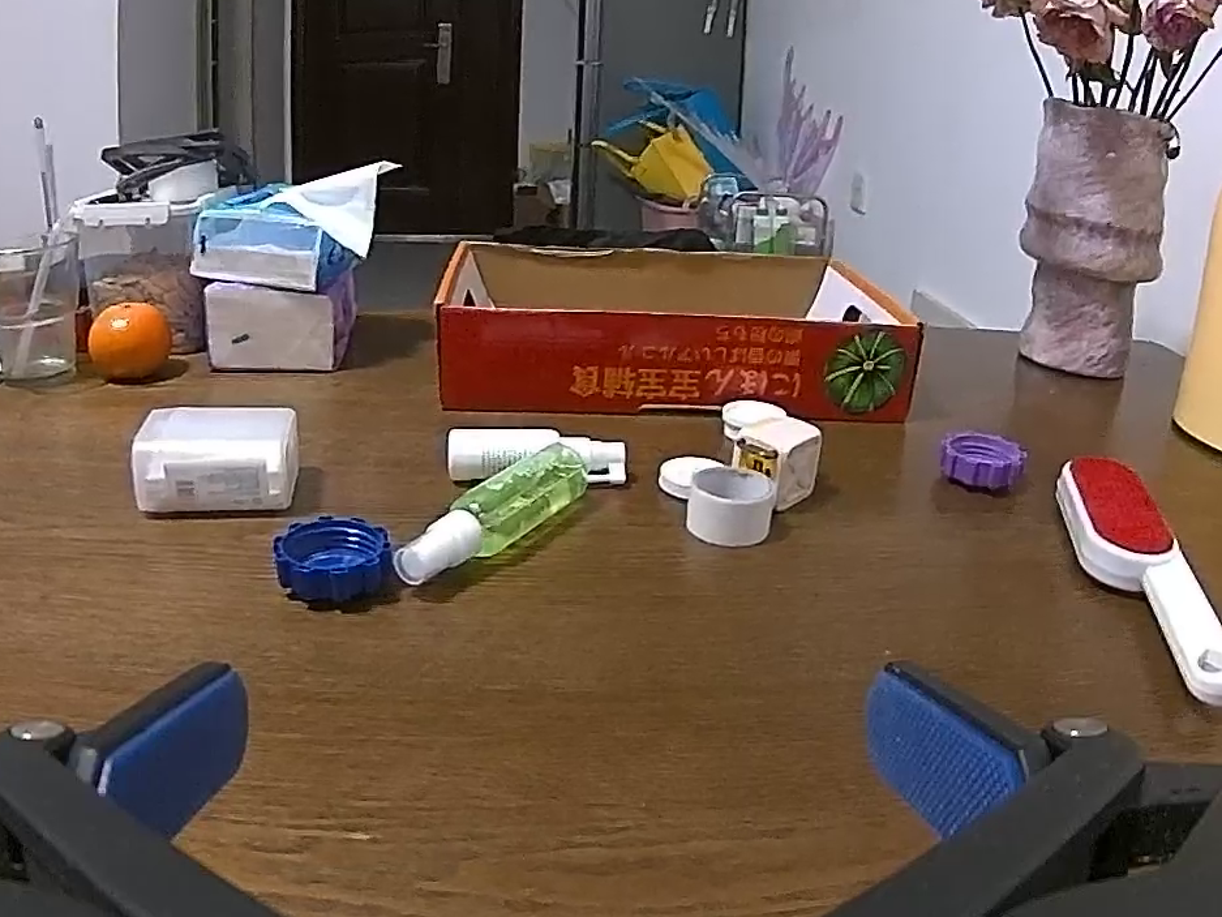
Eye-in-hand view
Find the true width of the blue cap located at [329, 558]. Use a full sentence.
Side to side, the width of the blue cap located at [329, 558] is about 5.2 centimeters.
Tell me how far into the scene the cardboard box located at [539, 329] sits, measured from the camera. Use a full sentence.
The distance between the lens and the cardboard box located at [539, 329] is 63.0 centimeters.
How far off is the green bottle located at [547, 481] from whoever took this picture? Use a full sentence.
The distance between the lens and the green bottle located at [547, 481] is 49.7 centimeters.
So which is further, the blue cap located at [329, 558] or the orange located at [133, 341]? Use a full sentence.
In terms of distance to the camera, between the blue cap located at [329, 558] and the orange located at [133, 341] the larger belongs to the orange.
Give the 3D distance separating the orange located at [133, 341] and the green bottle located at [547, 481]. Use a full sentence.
The real-world distance between the orange located at [133, 341] and the green bottle located at [547, 481] is approximately 36.8 centimeters.
